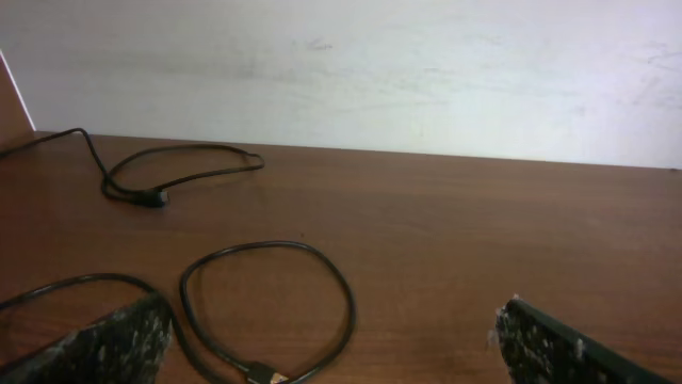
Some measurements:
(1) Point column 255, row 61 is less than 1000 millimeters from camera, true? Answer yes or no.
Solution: Yes.
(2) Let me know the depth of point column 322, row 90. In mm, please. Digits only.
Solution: 579
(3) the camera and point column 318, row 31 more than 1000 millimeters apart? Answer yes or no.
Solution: No.
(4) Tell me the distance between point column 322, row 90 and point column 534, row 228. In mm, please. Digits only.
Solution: 381
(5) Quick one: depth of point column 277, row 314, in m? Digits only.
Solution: 0.306
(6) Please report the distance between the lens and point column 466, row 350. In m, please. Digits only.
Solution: 0.285
